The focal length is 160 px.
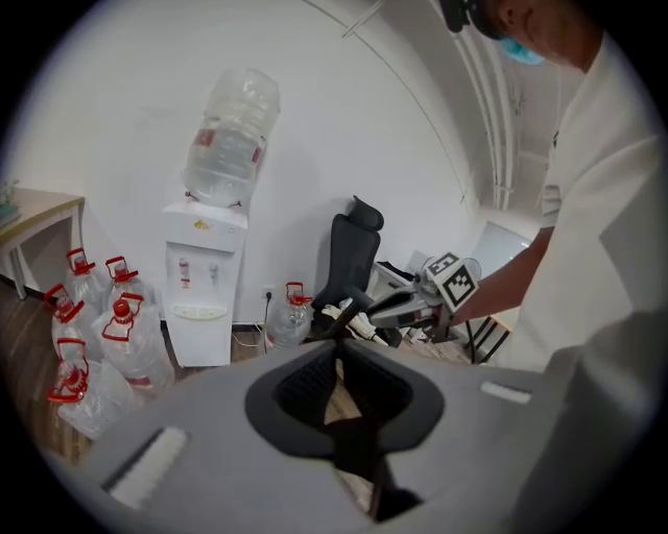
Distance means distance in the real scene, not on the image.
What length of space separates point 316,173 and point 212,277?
0.73 metres

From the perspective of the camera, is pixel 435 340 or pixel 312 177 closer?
pixel 435 340

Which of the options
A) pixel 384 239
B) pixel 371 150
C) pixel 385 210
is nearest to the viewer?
pixel 371 150

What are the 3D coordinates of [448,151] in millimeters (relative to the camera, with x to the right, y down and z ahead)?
(1267, -1273, 1297)

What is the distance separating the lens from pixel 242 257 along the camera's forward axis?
0.80 meters

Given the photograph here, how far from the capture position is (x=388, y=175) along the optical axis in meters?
1.06

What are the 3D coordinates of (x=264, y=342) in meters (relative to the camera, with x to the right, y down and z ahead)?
(-0.451, 0.498, 0.908)

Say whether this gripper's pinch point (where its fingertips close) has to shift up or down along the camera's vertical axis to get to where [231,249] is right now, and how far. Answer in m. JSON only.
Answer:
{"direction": "up", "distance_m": 0.109}

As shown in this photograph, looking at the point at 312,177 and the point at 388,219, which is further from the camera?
the point at 388,219

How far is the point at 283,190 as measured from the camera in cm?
76.1

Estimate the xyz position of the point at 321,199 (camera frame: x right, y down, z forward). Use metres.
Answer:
(-0.075, -0.394, 0.897)

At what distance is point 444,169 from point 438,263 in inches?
73.14

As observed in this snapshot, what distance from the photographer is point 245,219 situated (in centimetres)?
55.8

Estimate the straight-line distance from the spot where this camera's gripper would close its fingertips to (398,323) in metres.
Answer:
0.18

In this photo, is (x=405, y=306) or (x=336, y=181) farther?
(x=336, y=181)

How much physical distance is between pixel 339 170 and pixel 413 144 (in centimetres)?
78.1

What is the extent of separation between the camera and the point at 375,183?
103.2cm

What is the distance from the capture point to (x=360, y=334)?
0.85 metres

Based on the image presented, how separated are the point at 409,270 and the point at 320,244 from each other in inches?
35.00

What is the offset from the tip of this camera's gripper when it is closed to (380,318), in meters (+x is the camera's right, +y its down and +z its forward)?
(0.069, 0.036, 0.141)

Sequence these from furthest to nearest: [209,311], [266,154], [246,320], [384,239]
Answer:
[384,239] → [246,320] → [266,154] → [209,311]

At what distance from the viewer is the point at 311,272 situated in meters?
1.10

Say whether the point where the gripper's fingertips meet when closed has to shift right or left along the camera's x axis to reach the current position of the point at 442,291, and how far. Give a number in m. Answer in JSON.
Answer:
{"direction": "right", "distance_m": 0.159}

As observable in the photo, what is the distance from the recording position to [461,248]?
9.147 feet

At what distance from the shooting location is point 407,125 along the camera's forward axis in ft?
3.02

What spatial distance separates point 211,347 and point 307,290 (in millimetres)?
714

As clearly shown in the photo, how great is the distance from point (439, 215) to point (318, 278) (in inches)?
66.74
